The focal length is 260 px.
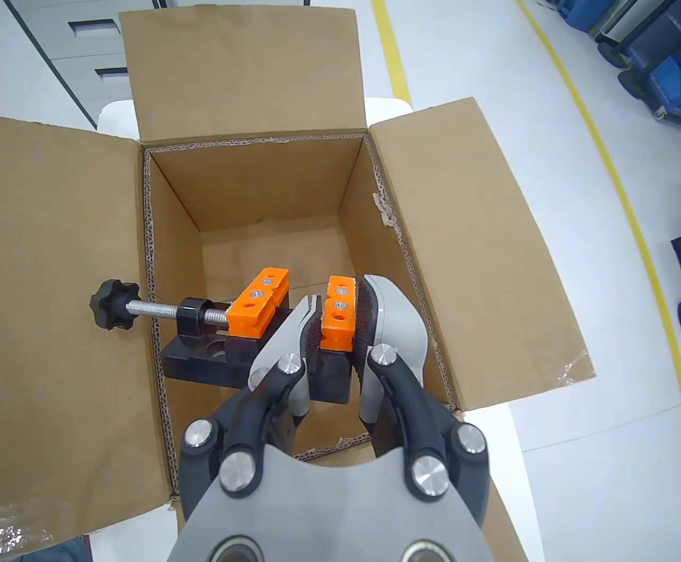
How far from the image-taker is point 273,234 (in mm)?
398

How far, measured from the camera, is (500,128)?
141.6cm

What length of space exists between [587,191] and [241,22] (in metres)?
2.00

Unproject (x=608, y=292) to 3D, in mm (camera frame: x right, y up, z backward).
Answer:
(1444, -15, -1259)

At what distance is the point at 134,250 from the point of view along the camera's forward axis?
0.20 metres

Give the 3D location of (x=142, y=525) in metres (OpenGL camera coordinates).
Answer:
(-0.229, -0.282, -0.296)

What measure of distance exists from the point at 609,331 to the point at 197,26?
185.9cm

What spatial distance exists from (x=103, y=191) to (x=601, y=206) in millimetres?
2171

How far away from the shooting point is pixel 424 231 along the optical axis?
24.9cm

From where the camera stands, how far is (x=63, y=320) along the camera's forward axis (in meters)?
0.17

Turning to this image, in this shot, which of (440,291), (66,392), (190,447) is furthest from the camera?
(440,291)

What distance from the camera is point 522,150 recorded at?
139.9cm

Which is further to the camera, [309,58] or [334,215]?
[334,215]

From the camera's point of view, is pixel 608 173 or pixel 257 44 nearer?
pixel 257 44

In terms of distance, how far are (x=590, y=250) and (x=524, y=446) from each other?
3.538 feet

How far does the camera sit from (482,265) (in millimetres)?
236

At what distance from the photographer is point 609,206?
4.612 ft

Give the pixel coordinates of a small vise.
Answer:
[255,309]
